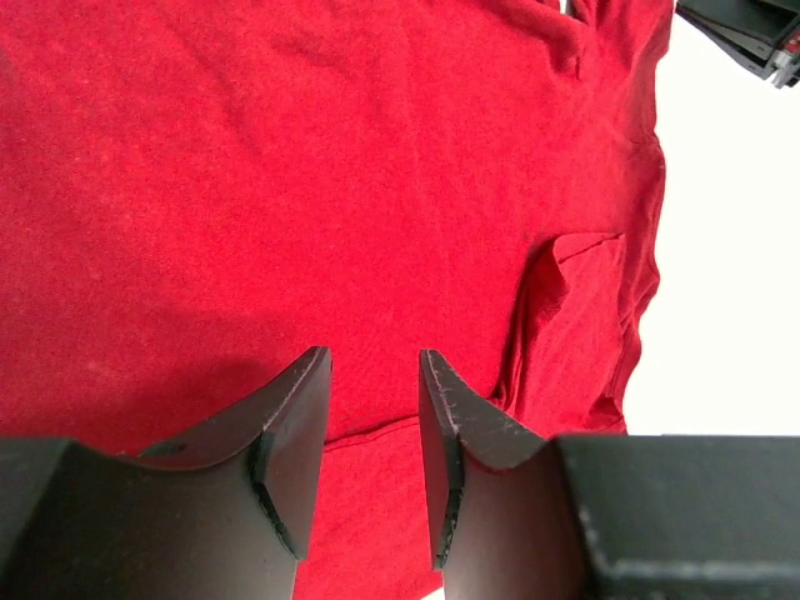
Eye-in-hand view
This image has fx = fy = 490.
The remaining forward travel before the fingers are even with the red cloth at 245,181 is 5 centimeters.
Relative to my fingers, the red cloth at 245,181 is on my left.
